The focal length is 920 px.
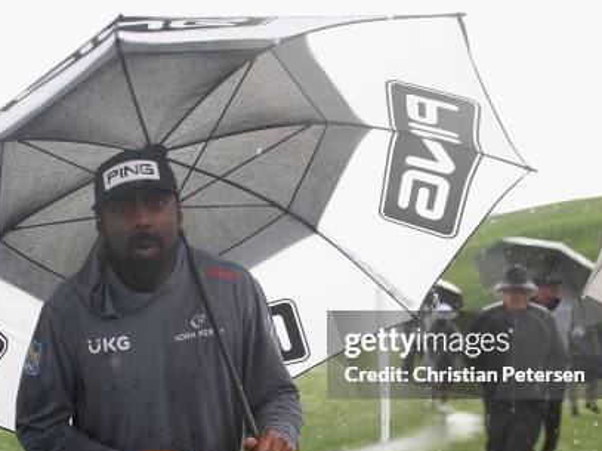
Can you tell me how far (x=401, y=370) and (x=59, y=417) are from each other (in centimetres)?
1365

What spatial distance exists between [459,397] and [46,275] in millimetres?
12042

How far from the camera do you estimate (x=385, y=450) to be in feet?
37.3

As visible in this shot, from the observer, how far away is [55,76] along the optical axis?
2.52m

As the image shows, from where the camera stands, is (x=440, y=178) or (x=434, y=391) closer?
(x=440, y=178)

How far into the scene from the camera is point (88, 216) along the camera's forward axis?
316 centimetres

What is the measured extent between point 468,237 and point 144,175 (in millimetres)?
1360

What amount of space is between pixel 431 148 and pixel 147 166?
1237 mm

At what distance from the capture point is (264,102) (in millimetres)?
3148

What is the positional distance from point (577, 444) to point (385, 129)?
351 inches

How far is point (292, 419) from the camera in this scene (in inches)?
96.3

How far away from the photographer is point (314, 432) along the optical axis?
11.9 metres

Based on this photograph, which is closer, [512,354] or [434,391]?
[512,354]

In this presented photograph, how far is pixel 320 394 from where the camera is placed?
1370 cm

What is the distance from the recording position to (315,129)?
3.39m

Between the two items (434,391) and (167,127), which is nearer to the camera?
(167,127)

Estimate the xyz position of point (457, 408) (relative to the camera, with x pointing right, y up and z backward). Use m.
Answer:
(2.34, -2.74, -13.81)

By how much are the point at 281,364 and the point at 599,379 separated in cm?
1271

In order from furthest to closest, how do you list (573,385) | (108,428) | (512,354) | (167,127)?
(573,385)
(512,354)
(167,127)
(108,428)

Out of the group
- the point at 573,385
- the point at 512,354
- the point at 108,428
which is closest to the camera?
the point at 108,428

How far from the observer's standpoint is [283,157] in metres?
3.37

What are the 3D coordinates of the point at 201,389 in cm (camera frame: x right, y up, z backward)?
(-26, -43, -241)

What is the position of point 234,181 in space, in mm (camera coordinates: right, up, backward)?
(-240, 160, -3307)
